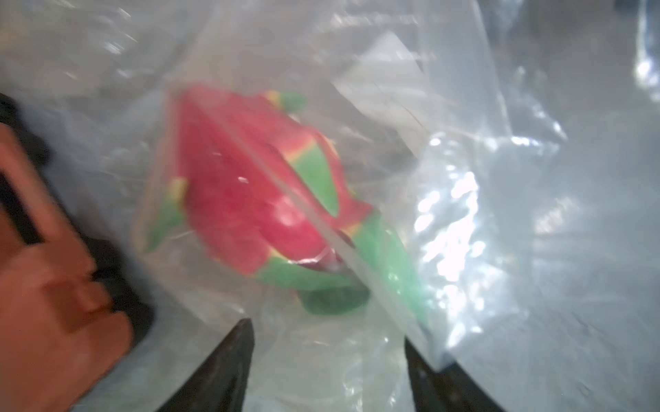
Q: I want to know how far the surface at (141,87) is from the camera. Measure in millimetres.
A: Roughly 213 mm.
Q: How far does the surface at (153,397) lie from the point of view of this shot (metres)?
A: Maybe 0.194 m.
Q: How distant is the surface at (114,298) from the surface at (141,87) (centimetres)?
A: Roughly 17.3 cm in a straight line.
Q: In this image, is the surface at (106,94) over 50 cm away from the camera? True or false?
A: false
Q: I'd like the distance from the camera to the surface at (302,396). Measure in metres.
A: Estimated at 0.180 m.
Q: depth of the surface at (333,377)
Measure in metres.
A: Maybe 0.179 m.
